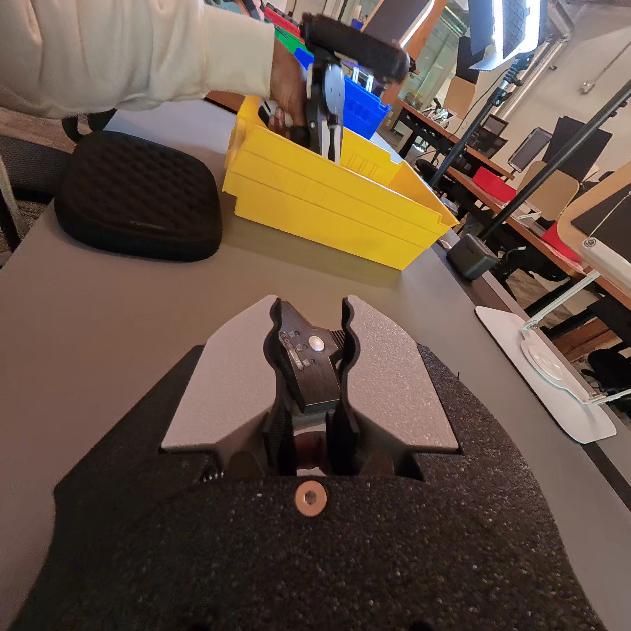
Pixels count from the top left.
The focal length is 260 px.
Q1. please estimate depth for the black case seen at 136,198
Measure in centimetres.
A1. ~23.2 cm

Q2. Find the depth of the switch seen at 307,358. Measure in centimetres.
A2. ~20.1 cm

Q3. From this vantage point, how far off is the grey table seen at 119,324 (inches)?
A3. ~7.0 in

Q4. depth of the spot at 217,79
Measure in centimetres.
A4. ~29.7 cm

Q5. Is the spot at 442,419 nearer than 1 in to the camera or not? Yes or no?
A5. no

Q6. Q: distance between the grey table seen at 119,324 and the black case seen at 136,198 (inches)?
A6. ~4.9 in

